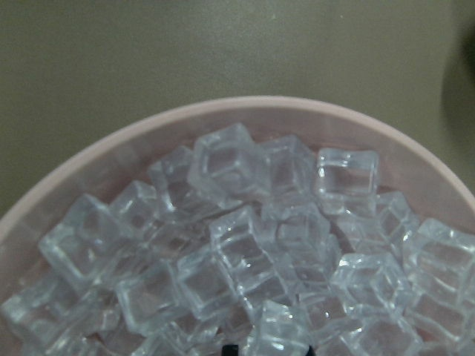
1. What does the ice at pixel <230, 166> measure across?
about 0.03 meters
